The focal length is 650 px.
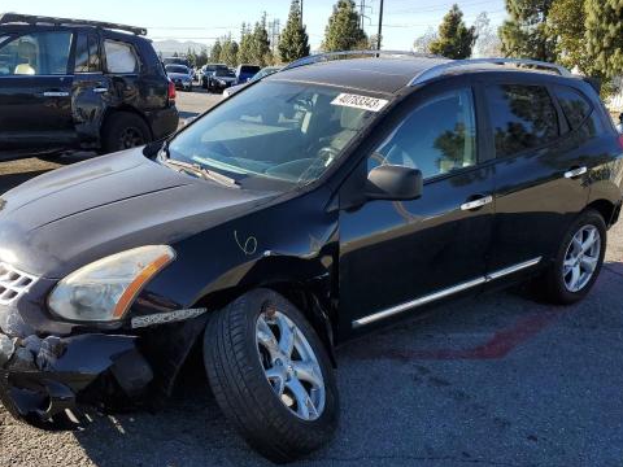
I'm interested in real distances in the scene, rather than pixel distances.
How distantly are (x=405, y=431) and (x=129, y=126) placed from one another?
6.40 metres

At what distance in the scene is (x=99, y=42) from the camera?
8.11 m

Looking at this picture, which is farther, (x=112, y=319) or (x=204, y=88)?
(x=204, y=88)

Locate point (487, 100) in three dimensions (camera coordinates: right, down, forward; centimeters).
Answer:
(105, -79, 398)

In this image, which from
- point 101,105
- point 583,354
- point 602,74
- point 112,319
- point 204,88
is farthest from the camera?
point 204,88

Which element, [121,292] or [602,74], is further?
[602,74]

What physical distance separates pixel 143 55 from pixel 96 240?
665 cm

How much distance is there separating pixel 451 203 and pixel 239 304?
58.6 inches

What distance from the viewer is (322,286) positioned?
10.2ft

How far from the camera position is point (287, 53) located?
2302 inches

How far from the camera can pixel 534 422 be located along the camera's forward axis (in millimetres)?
3283

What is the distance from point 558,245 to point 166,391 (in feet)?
10.2

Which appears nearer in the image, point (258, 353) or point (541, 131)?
point (258, 353)

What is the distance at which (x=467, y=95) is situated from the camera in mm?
3871

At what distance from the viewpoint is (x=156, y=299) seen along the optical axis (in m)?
2.55

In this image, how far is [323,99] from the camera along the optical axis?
3.77 metres

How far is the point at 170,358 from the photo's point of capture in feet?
8.49

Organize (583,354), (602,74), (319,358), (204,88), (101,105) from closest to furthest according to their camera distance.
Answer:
(319,358) < (583,354) < (101,105) < (602,74) < (204,88)

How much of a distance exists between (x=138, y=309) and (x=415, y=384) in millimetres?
1707

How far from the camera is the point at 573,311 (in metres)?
4.84

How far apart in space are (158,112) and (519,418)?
22.6 feet

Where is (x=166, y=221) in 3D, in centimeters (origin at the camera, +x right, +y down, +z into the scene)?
(-63, -5, 282)

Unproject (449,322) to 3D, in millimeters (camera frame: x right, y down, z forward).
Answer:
(941, 607, 4471)
